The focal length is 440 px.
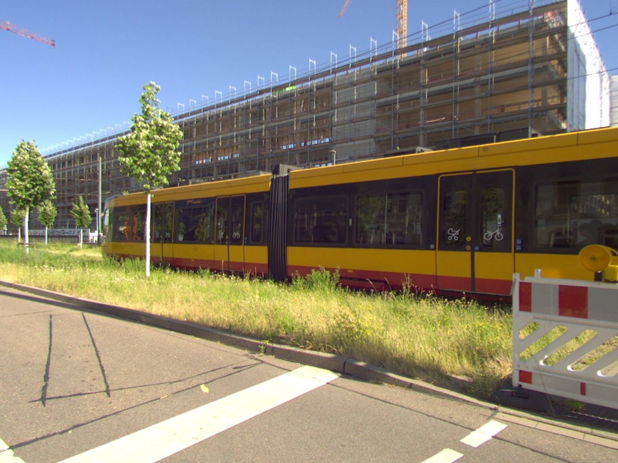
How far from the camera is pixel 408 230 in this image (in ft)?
32.4

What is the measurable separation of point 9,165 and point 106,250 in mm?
5580

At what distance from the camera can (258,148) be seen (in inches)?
2561

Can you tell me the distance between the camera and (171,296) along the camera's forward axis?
8778 mm

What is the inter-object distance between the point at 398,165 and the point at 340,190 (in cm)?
173

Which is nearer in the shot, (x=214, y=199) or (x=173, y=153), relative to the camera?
(x=173, y=153)

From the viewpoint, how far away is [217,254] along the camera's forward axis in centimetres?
1440

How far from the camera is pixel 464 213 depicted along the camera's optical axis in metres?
9.15

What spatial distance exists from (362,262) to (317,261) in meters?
1.29

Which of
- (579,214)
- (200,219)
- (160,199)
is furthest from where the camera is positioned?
(160,199)

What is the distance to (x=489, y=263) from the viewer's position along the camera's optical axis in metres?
8.81

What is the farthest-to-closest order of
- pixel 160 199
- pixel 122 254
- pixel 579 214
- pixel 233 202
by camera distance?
1. pixel 122 254
2. pixel 160 199
3. pixel 233 202
4. pixel 579 214

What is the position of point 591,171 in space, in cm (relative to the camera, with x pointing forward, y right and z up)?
(782, 475, 99)

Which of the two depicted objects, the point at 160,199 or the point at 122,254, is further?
the point at 122,254

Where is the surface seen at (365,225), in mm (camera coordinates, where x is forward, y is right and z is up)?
(11036, 1392, 155)

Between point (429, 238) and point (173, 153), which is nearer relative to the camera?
point (429, 238)

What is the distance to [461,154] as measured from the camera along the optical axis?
9295mm

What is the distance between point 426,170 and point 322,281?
10.7 feet

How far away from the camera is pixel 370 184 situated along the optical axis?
10.8m

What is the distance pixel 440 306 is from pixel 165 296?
531 cm

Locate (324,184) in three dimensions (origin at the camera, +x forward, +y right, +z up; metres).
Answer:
(11.60, 0.40, 1.19)

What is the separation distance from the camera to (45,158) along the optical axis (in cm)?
1935

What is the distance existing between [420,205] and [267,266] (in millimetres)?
4870
